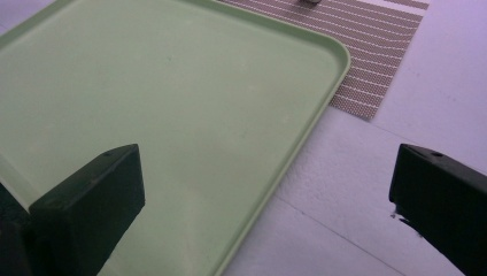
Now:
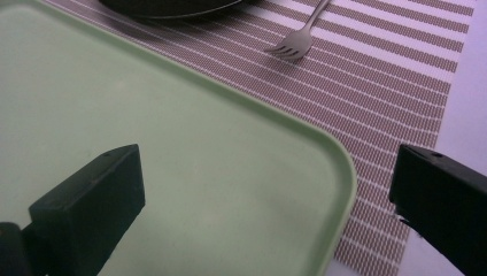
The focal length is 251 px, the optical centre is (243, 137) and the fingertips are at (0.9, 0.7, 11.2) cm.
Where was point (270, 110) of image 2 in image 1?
[292, 27]
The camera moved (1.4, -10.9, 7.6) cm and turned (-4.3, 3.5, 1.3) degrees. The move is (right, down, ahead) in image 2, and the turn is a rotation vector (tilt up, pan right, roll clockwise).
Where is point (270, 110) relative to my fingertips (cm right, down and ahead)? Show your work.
Same point in image 1: (292, 27)
Lens distortion: small
With the camera's turn undone = (292, 27) rotated by (4.3, -3.5, -1.3) degrees = (275, 4)
Disparity in y = 4 - 110 = -106 px
Pixels from centre = 4 - 137 = -133 px
Depth = (focal length * move down - pixels from centre * move ahead) / disparity = (251 * (-10.9) - (-133) * 7.6) / (-106) = (-2735.9 - (-1010.8)) / (-106) = -1725.1 / (-106) = 16.3 cm
Right of the camera = (x - centre x) * depth / focal length = (270 - 243) * 16.3 / 251 = 1.8 cm
Down from the camera = (y - centre y) * depth / focal length = (110 - 137) * 16.3 / 251 = -1.8 cm
Offset = (right, down, depth) - fingertips = (1.8, -1.8, 16.3) - (0.9, 0.7, 11.2) = (0.9, -2.5, 5.1) cm
Between the fingers? no
